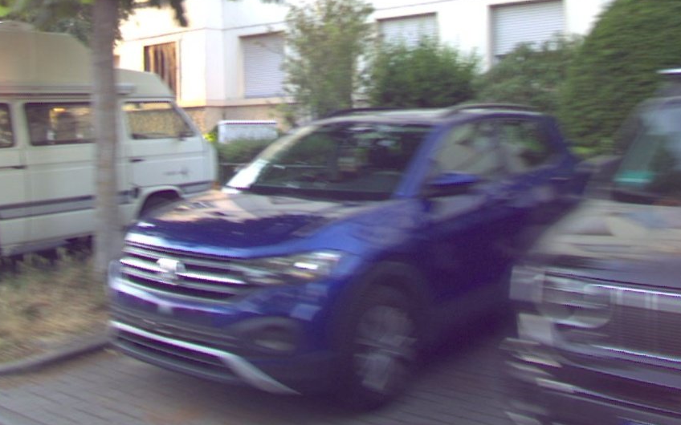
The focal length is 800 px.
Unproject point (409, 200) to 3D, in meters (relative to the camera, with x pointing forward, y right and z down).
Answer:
(4.56, 0.37, -0.07)

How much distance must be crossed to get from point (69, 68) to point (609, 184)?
592 centimetres

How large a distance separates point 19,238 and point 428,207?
4718 millimetres

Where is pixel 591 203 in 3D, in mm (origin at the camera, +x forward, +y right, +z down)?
(3576, 1058, -47)

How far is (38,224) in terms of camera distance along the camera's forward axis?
777 cm

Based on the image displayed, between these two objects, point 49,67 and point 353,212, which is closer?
point 353,212

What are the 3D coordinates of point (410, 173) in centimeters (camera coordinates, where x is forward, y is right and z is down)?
(468, 40, -22)

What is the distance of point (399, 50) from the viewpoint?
14454mm

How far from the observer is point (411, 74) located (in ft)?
45.4

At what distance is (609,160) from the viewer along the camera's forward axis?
4.29 metres

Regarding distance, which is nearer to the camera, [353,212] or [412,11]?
[353,212]

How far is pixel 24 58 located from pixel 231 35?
13980mm

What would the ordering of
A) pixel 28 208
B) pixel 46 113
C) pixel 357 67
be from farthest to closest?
pixel 357 67 > pixel 46 113 > pixel 28 208

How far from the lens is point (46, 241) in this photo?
792 cm

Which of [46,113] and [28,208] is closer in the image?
[28,208]

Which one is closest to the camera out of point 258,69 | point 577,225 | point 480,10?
point 577,225

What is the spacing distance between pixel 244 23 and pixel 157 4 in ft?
49.4

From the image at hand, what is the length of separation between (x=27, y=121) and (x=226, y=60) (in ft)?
46.6

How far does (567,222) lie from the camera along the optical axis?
3439mm

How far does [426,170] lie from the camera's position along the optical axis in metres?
4.73

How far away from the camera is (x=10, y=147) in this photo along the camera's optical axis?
24.6ft

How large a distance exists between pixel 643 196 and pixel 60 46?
6371mm

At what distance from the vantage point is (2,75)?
7558mm
